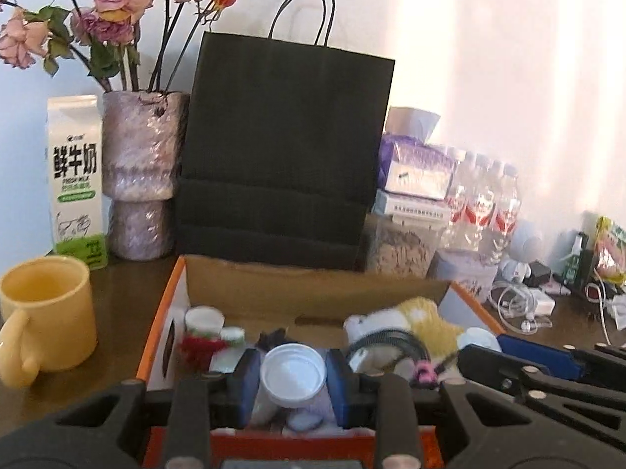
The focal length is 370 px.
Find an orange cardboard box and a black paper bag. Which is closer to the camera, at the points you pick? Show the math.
Orange cardboard box: at (163, 328), depth ≈ 27.8 cm
Black paper bag: at (287, 150), depth ≈ 46.4 cm
Comparison: 27.8 < 46.4
Closer to the camera: orange cardboard box
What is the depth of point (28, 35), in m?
0.268
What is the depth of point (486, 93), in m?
0.544
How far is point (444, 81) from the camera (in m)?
0.534
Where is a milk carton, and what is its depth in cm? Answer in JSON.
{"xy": [77, 180], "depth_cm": 40.2}
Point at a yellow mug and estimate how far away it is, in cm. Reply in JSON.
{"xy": [44, 319], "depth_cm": 25.8}
